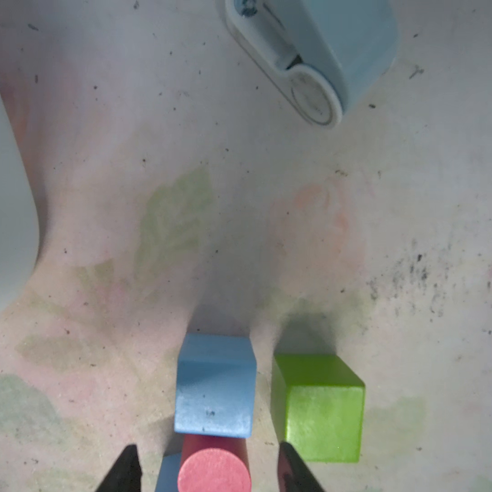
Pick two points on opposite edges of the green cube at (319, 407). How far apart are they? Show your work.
Physical size ≈ 2.9 cm
Edges: (284, 407), (364, 407)
Size in the image = 364 - 284 = 80 px
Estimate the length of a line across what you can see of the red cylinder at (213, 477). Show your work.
Physical size ≈ 2.9 cm
Edges: (178, 475), (251, 481)
Size in the image = sqrt((251 - 178)^2 + (481 - 475)^2) = 73 px
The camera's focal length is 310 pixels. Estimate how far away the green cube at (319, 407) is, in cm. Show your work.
Distance from the camera = focal length * physical size / size in the image = 310 * 2.9 / 80 = 11.2 cm
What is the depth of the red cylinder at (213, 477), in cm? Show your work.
Distance from the camera = focal length * physical size / size in the image = 310 * 2.9 / 73 = 12.3 cm
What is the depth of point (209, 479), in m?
0.121
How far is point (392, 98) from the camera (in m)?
0.126
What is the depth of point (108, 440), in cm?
15.4
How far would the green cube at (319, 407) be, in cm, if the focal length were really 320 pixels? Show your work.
Distance from the camera = focal length * physical size / size in the image = 320 * 2.9 / 80 = 11.6 cm
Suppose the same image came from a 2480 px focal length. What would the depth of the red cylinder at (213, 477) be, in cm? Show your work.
Distance from the camera = focal length * physical size / size in the image = 2480 * 2.9 / 73 = 98.5 cm
